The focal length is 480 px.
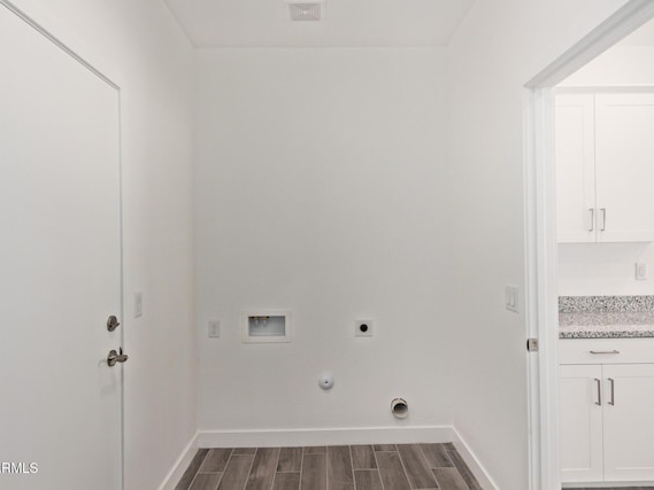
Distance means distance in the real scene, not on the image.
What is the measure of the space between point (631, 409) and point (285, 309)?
2012 mm

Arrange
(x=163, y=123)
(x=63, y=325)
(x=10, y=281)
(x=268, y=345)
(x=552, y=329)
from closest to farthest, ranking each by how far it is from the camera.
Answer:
(x=10, y=281) < (x=63, y=325) < (x=552, y=329) < (x=163, y=123) < (x=268, y=345)

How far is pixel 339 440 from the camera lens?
311cm

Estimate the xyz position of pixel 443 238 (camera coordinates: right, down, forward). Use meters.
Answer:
(0.77, -0.05, 3.17)

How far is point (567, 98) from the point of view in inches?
109

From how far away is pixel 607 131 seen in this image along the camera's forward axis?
277 centimetres

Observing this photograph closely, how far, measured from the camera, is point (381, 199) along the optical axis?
10.3ft

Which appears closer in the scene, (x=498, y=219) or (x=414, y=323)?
(x=498, y=219)

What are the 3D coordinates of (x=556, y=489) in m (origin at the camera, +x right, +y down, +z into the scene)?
(0.96, 1.03, 2.01)

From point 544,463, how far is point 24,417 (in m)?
1.91

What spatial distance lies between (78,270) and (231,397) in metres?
1.80

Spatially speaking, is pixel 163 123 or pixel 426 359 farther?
pixel 426 359

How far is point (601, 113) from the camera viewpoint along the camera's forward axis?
109 inches

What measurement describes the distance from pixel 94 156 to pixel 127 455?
1204 millimetres

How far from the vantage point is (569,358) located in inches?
99.2

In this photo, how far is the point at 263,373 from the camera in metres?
3.12

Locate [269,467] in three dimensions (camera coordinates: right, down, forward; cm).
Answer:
(-34, 130, 279)

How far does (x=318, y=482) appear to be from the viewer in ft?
8.55

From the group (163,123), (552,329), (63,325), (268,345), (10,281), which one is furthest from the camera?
(268,345)

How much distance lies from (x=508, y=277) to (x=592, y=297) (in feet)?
4.25

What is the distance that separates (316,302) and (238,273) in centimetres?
55

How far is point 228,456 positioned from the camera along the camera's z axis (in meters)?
2.96

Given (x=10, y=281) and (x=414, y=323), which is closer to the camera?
(x=10, y=281)
